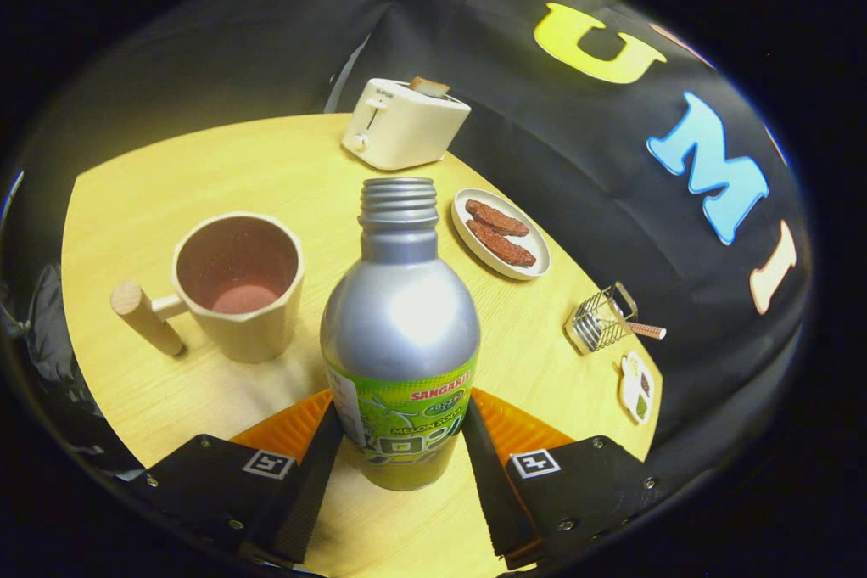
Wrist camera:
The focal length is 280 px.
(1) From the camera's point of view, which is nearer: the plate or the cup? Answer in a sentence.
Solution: Of the plate and the cup, the one in front from the camera's view is the cup.
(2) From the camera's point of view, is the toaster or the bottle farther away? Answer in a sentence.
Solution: Seen from the camera, of the bottle and the toaster the further one is the toaster.
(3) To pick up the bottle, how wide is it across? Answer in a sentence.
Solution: From the image, the width of the bottle is estimated at 0.054 m.
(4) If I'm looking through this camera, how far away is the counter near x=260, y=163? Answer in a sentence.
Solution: The camera sees the counter at a depth of 0.360 m.
